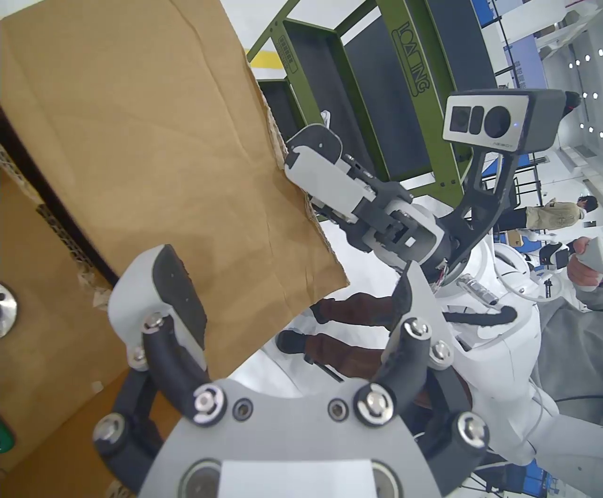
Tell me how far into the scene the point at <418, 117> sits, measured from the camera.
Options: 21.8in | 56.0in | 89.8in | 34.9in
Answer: 21.8in
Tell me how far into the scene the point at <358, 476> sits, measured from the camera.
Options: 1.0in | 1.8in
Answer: 1.8in
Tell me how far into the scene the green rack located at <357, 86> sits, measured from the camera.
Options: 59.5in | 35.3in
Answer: 35.3in
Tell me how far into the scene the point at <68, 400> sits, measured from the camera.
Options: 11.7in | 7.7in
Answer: 7.7in
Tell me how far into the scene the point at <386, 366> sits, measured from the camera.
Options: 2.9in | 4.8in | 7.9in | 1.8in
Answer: 2.9in
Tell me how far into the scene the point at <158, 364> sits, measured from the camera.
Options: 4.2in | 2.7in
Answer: 2.7in
